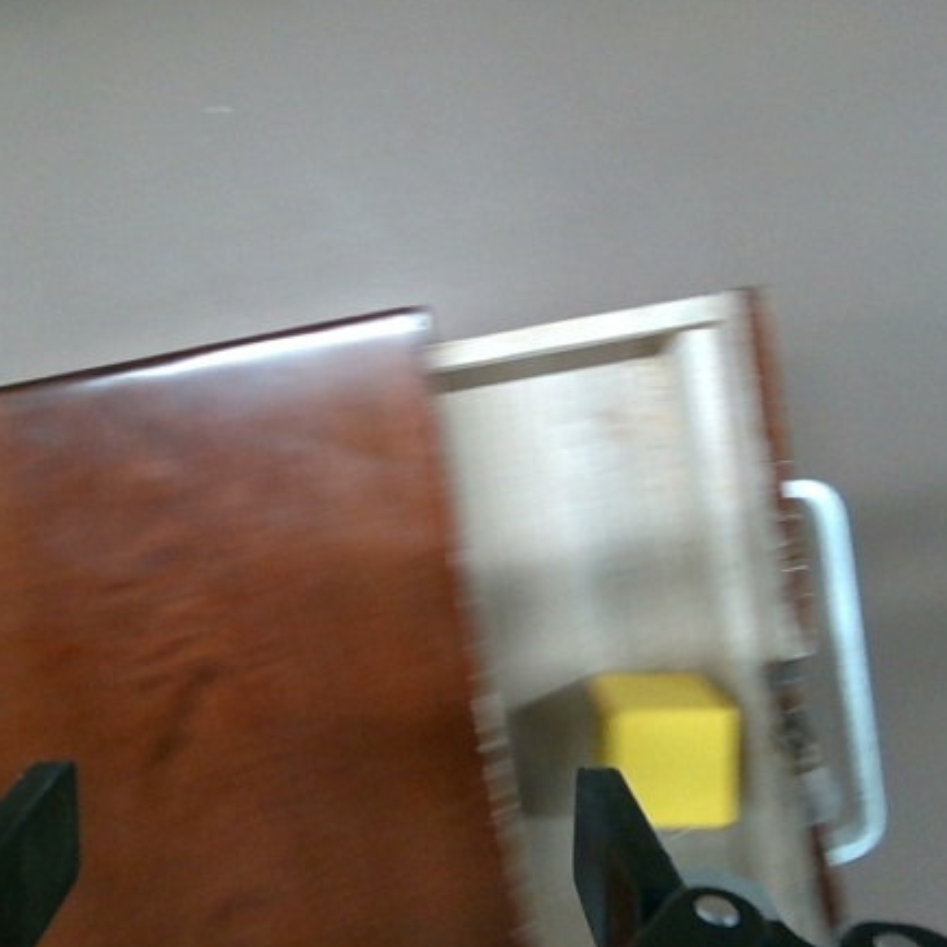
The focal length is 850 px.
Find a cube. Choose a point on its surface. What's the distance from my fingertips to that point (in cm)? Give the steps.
Where the fingertips would meet: pixel (329, 785), depth ≈ 16.4 cm
Cube: pixel (670, 745), depth ≈ 33.9 cm
Forward = object depth − fingertip depth = 33.9 − 16.4 = 17.5 cm
Right of the fingertips ≈ 12.7 cm
Down from the fingertips ≈ 5.0 cm
Straight-line distance = √(forward² + right² + down²) = √(17.5² + 12.7² + 5.0²) = 22.2 cm
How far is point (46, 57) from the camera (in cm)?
50.8
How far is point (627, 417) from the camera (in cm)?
37.9
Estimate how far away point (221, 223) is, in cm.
50.6
